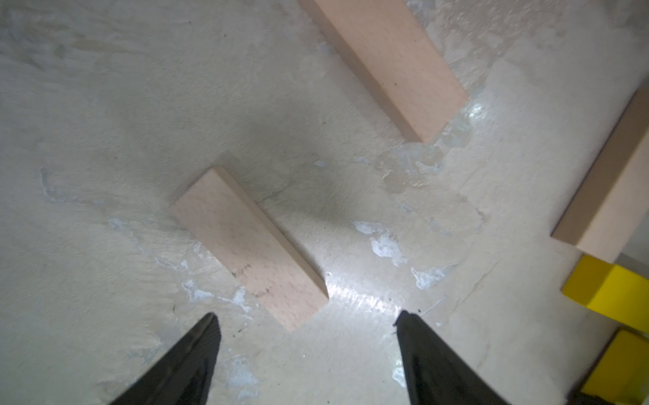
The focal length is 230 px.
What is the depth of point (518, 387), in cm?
16.6
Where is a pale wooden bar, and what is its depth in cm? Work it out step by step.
Location: (246, 245)
Endpoints: (192, 184), (313, 314)
Size in pixels = sqrt((313 - 192)^2 + (314 - 184)^2) = 178 px
True size ≈ 8.9 cm
Depth = focal length * true size / size in pixels = 230 * 8.9 / 178 = 11.5 cm
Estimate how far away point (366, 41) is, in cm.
10.1
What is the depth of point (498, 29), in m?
0.116
